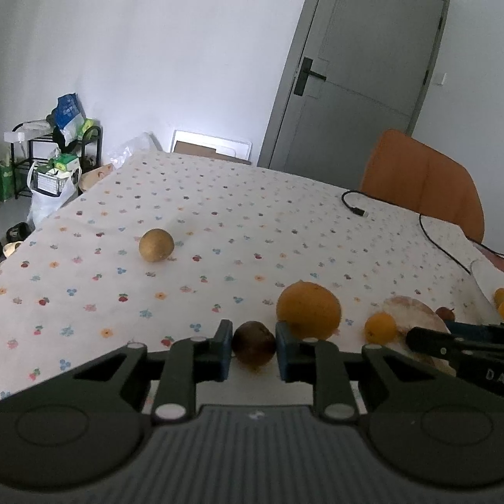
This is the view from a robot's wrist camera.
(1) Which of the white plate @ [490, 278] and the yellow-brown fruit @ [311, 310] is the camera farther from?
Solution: the white plate
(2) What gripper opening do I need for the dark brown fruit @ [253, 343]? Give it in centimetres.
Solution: around 2.3 cm
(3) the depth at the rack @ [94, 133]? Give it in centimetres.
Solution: around 142.0 cm
